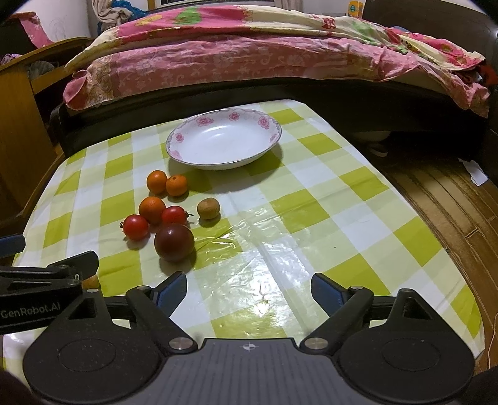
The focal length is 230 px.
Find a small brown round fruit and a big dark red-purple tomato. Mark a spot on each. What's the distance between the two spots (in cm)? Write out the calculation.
Small brown round fruit: pixel (209, 207), depth ≈ 25.8 cm
Big dark red-purple tomato: pixel (175, 243), depth ≈ 21.3 cm
Gap across the image ≈ 4.4 cm
Depth gap = 25.8 - 21.3 = 4.5 cm
Straight-line distance = sqrt(gap across the image^2 + depth gap^2) = sqrt(4.4^2 + 4.5^2) = 6.3 cm
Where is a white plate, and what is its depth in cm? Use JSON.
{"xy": [223, 141], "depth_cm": 37.2}
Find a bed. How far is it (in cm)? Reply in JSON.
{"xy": [249, 55], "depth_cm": 40.0}
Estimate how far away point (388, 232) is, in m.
0.239
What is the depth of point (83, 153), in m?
0.387
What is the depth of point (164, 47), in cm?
36.1
